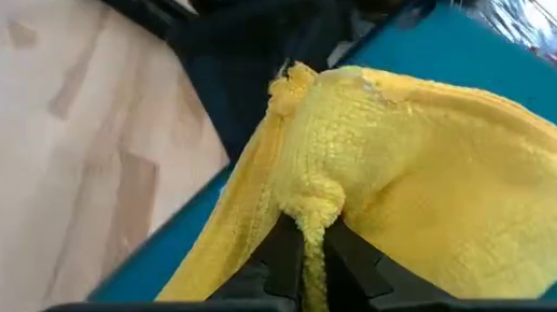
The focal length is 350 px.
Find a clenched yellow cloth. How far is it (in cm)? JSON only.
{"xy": [456, 179], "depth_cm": 9.4}
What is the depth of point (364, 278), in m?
0.065
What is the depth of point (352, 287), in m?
0.066
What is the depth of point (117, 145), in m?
0.277
